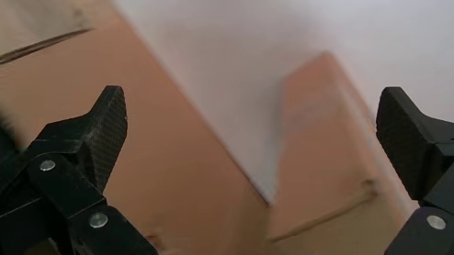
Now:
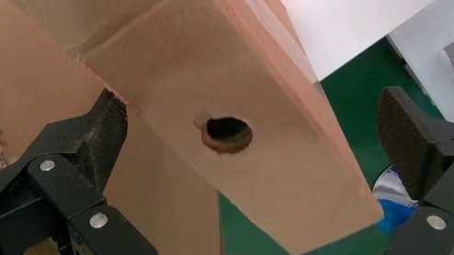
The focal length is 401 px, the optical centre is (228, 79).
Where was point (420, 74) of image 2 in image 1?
out of view
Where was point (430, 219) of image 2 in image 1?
on the gripper
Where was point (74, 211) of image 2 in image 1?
on the gripper
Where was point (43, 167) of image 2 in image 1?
on the gripper
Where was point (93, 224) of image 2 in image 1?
on the gripper
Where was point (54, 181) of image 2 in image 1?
on the gripper
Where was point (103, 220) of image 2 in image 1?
on the gripper
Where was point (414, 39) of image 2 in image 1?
out of view
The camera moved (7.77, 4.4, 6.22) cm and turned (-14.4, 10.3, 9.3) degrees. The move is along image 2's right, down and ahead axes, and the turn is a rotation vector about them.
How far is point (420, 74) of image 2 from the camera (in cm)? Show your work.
Same point in image 1: out of view, so can't triangulate
Depth by eye ≈ 78.7 cm
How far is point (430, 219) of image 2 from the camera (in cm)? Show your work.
Same point in image 1: it moves with the camera, so can't triangulate
Depth by eye ≈ 8.3 cm
